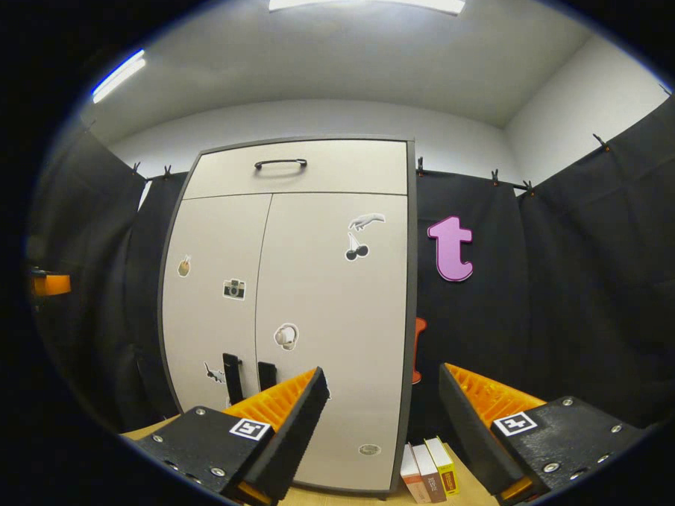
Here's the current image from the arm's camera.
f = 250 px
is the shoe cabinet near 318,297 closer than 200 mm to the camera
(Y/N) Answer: N.
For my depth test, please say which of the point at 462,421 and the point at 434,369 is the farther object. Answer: The point at 434,369.
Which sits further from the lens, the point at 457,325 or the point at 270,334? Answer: The point at 457,325.
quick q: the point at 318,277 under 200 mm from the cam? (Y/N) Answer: N.
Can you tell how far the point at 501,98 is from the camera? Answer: Roughly 1273 mm.
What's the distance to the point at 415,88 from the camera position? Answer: Roughly 1517 mm.
